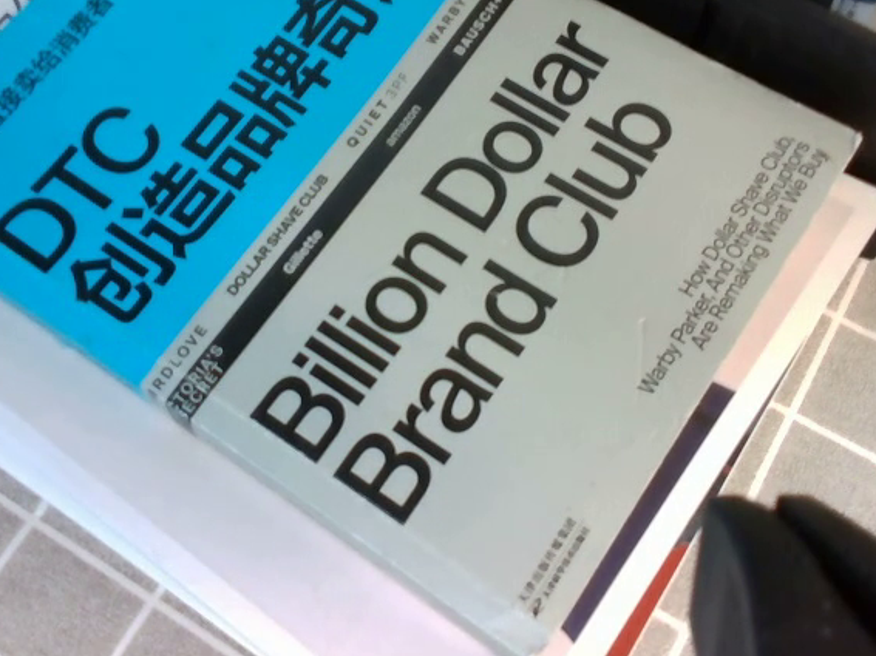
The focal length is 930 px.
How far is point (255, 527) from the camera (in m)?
0.26
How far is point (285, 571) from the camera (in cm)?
25.2
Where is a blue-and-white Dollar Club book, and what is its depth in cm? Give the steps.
Location: (424, 232)
Edges: (18, 17), (696, 403)
Size in the image = √((696 − 18)² + (403 − 17)²) = 780 px
Physical size ≈ 23.3 cm
Depth = focal length × physical size ÷ size in the image = 930 × 23.3 ÷ 780 = 27.8 cm
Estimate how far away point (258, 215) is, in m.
0.27
